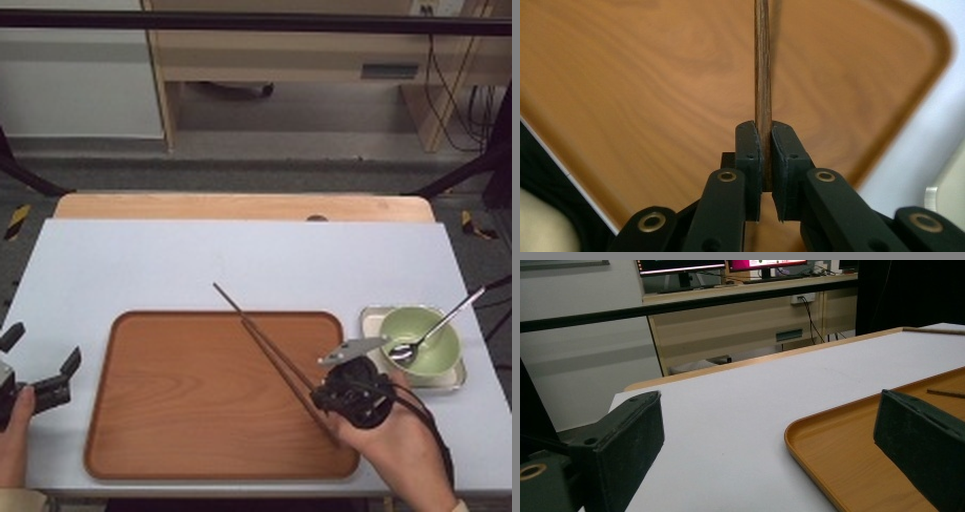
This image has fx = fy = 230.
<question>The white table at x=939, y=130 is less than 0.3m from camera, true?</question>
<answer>Yes.</answer>
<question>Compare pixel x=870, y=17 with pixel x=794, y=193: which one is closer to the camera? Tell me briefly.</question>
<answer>I'd say pixel x=794, y=193.</answer>
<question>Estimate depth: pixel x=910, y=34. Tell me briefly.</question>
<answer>Roughly 0.180m from the viewpoint.</answer>
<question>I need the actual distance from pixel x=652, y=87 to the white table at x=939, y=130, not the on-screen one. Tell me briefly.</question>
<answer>My estimate is 0.219m.</answer>
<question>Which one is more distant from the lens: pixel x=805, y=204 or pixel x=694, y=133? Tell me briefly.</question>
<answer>Pixel x=694, y=133 is further away.</answer>
